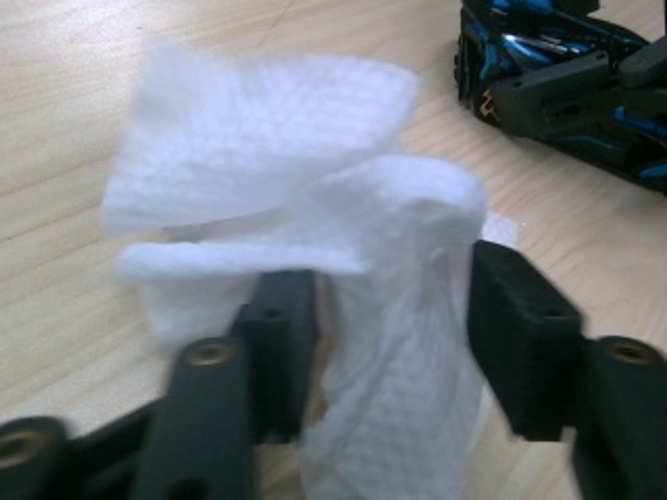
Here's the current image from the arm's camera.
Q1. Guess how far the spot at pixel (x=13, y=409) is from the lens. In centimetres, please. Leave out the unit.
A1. 10.1

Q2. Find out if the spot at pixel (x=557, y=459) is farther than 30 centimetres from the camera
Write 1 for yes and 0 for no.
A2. 0

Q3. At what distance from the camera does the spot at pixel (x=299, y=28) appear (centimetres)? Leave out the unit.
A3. 18.3

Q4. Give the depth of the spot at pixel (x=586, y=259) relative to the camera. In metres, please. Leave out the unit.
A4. 0.158

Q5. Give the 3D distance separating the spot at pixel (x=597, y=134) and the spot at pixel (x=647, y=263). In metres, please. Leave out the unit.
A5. 0.053

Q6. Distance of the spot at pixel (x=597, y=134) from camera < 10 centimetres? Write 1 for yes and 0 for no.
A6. 0

